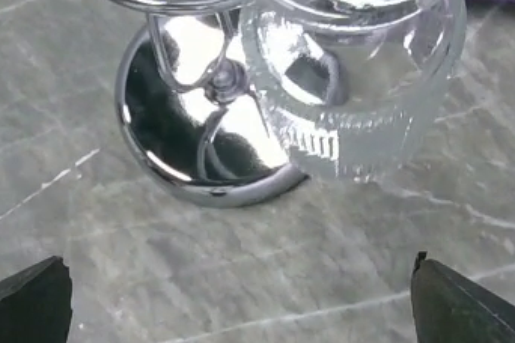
The rack @ (167, 107) is to the right of the end effector, true? (yes/no) no
Project the fingertip-to-rack @ (167, 107) vector onto the approach axis: how long is it? Use a full sentence. Depth-wise, along the approach, the rack @ (167, 107) lies in front of the fingers by 199 mm.
